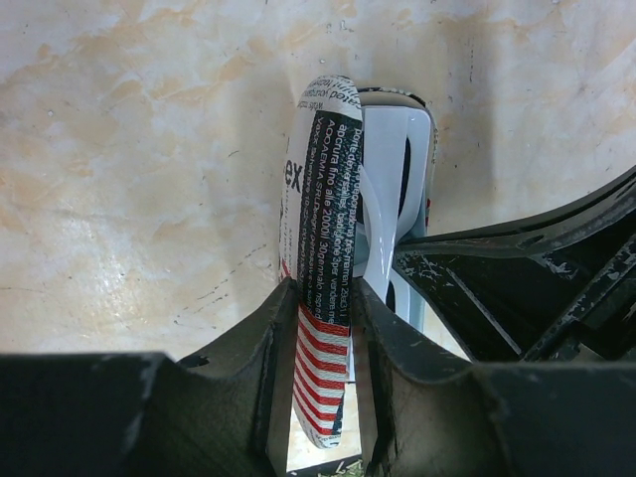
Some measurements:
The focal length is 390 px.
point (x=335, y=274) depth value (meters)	0.14
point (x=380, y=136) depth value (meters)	0.17
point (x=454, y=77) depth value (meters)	0.20
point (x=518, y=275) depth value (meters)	0.15
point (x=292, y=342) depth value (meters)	0.12
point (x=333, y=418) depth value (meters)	0.16
